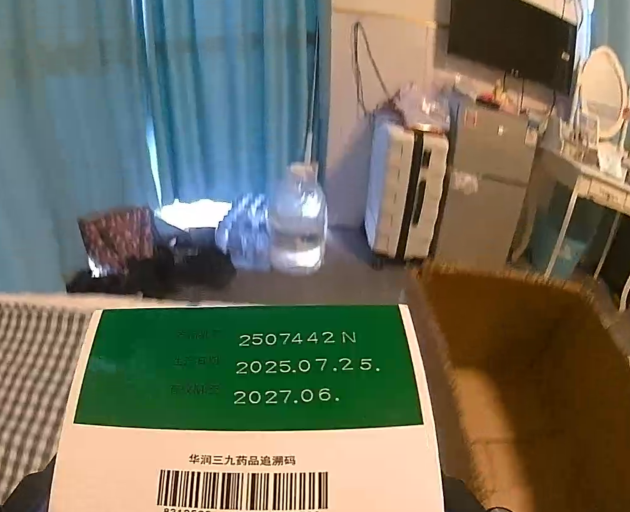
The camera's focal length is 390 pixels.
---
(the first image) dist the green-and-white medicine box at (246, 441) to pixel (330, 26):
76.3 in
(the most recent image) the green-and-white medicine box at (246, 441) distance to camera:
3.0 in
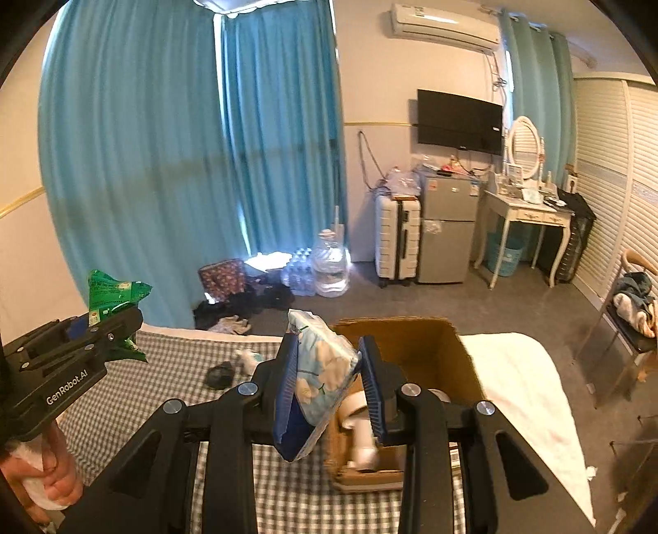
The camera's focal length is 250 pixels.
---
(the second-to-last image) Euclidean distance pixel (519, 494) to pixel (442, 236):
58.7 in
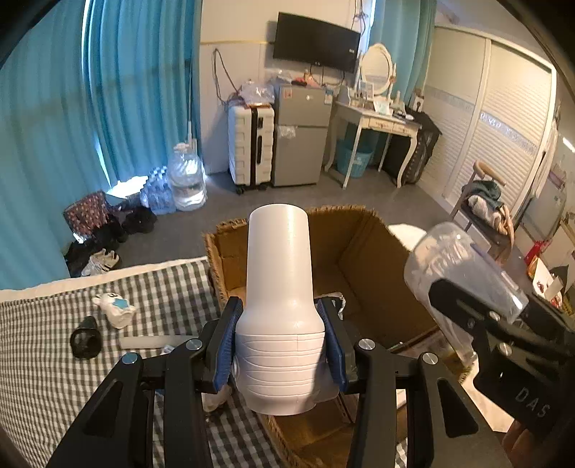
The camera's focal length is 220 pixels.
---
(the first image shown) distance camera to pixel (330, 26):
64.1 in
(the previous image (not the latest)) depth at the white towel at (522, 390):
15.5 in
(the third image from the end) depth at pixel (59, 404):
13.2 in
